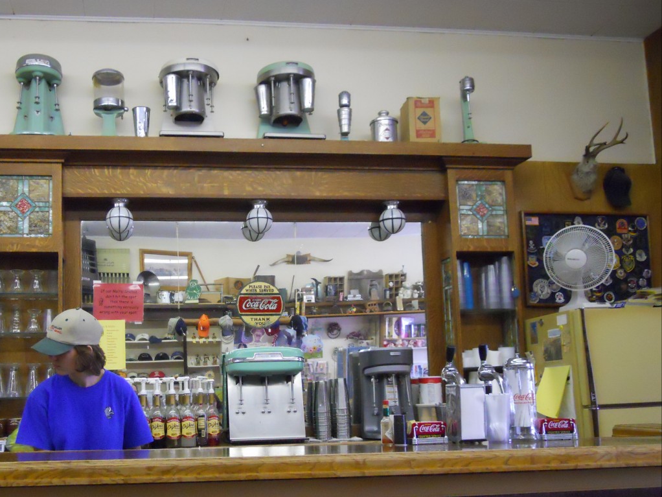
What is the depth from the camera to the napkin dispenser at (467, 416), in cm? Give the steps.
Opposite edges: (465, 383), (465, 441)
True size across the line of sight: about 17.4 cm
Apparent size = 441 - 383 = 58 px
Focal length: about 770 px
Distance from the camera = focal length * true size / apparent size = 770 * 17.4 / 58 = 231.0 cm
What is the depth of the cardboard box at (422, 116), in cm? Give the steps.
Opposite edges: (419, 97), (419, 141)
True size across the line of sight: about 26.9 cm
Apparent size = 141 - 97 = 44 px
Distance from the camera = focal length * true size / apparent size = 770 * 26.9 / 44 = 470.8 cm
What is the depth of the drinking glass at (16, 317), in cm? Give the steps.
Opposite edges: (15, 305), (15, 332)
True size across the line of sight: about 15.3 cm
Apparent size = 332 - 305 = 27 px
Distance from the camera = focal length * true size / apparent size = 770 * 15.3 / 27 = 436.3 cm
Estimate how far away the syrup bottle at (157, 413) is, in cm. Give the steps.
Opposite edges: (158, 378), (157, 448)
True size across the line of sight: about 35.0 cm
Apparent size = sqrt((158 - 157)^2 + (448 - 378)^2) = 70 px
Distance from the camera = focal length * true size / apparent size = 770 * 35.0 / 70 = 385.0 cm
